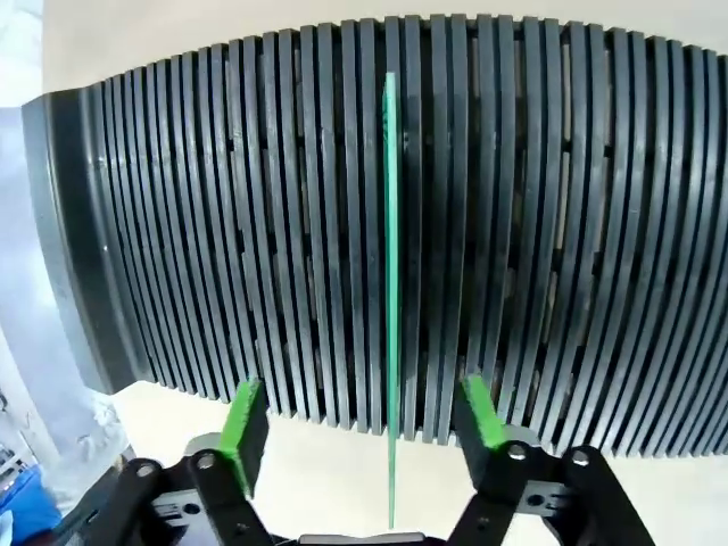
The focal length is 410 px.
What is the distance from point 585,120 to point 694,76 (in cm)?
5.1

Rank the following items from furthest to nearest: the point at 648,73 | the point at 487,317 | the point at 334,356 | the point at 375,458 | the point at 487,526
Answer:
the point at 375,458 > the point at 334,356 > the point at 487,317 > the point at 648,73 > the point at 487,526

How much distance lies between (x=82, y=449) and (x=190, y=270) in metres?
2.167

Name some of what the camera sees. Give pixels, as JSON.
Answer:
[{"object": "PCB", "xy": [390, 262]}]

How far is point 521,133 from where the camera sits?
0.131m

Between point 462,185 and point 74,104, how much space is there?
196 millimetres

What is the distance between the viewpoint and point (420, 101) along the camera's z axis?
0.434 feet

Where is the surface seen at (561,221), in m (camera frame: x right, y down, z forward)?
(0.072, -0.021, 0.138)

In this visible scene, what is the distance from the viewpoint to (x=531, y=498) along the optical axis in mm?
101

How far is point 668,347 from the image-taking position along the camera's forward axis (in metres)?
0.137

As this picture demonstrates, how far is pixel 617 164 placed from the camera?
0.120 metres

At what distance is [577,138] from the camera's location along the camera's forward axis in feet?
0.397

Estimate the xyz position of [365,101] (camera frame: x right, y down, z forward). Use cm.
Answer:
(0.1, -6.3, 13.7)

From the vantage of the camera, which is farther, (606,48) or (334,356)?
(334,356)

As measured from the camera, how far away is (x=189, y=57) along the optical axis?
0.149 m

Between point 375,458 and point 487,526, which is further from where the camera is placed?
point 375,458

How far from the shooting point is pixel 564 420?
162mm

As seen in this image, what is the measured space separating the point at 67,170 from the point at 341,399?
0.605ft
